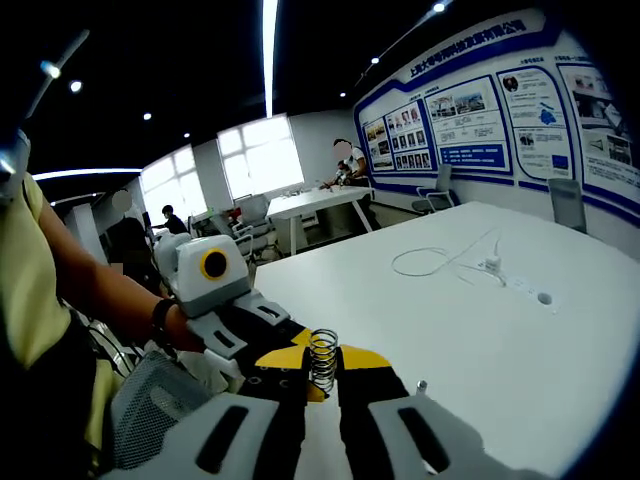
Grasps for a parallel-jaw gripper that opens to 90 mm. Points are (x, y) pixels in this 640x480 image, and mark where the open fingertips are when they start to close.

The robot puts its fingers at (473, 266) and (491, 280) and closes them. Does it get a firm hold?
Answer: No

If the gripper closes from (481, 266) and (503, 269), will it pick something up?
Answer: Yes

